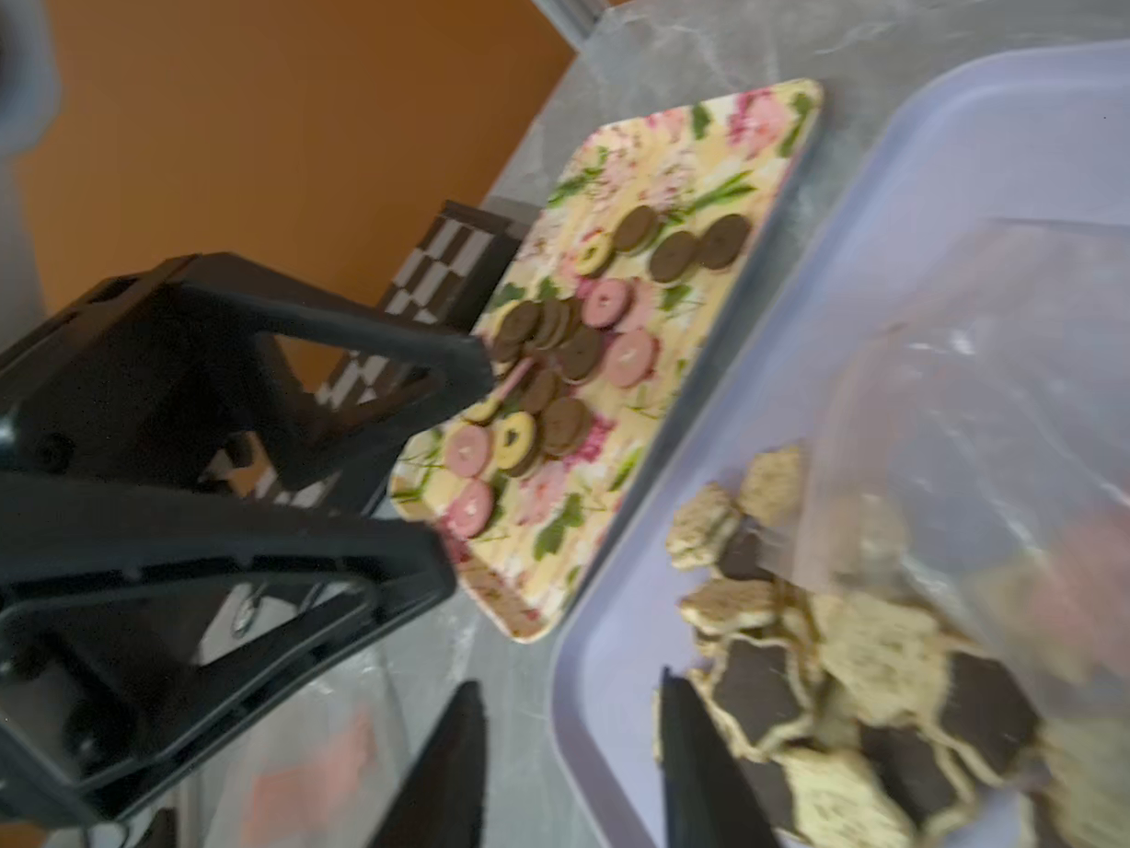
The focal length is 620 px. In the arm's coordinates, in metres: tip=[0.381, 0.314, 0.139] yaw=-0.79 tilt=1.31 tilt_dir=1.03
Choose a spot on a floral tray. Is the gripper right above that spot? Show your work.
Floral tray: pixel (706, 158)
Where the gripper would land: (856, 814)
Offset right in the picture ≈ -0.005 m
Offset up in the picture ≈ 0.308 m
Picture right, in the arm's axes = (cos(yaw), sin(yaw)) = (cos(-0.79), sin(-0.79)) = (0.704, -0.710)
Picture up, in the arm's axes = (-sin(yaw), cos(yaw)) = (0.710, 0.704)
Move = offset right · picture right + offset up · picture up = -0.005 · (0.704, -0.710) + 0.308 · (0.710, 0.704) = (0.215, 0.220) m
Goal = tip + move = (0.381, 0.314) + (0.215, 0.220) = (0.596, 0.534) m
Distance to move = √(0.215² + 0.220²) = 0.308 m
Lined up (within 0.02 m)? 0.308 ≥ 0.02, so no
